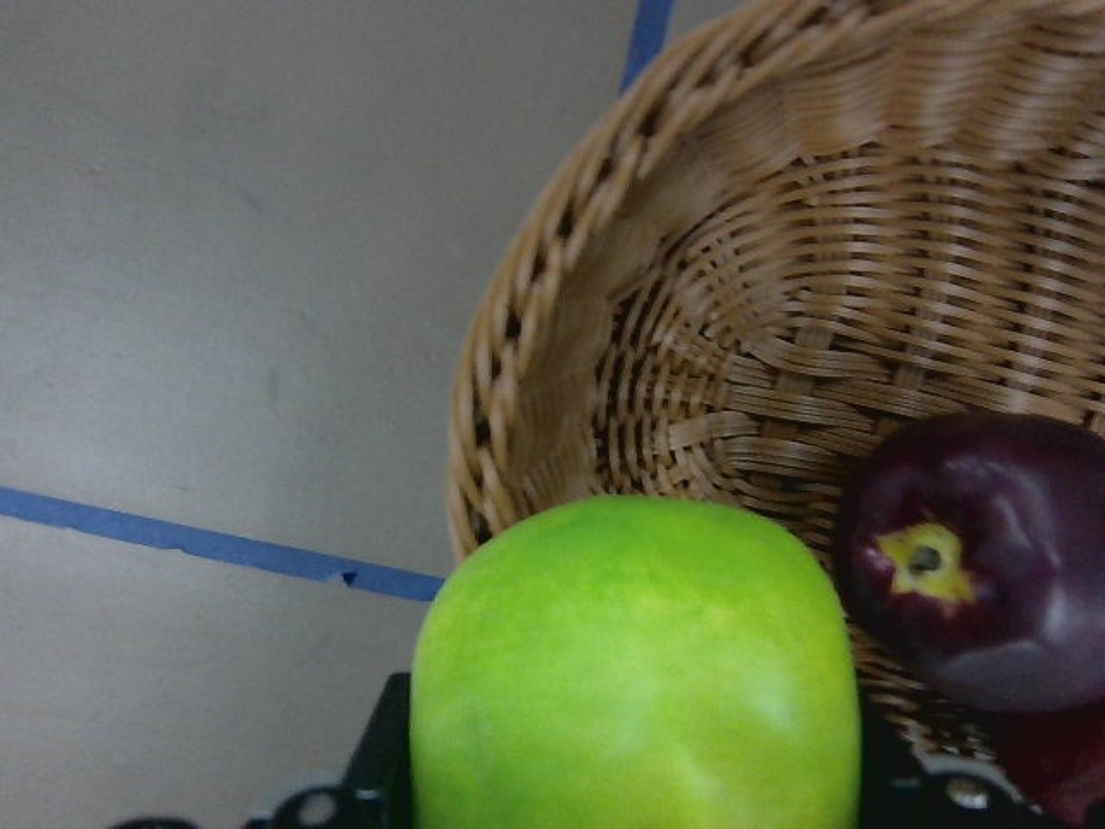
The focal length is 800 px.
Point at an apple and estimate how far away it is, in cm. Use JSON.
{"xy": [634, 664], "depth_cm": 14.3}
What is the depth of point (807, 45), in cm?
17.3
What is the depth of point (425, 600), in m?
0.274
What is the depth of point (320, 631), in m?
0.276
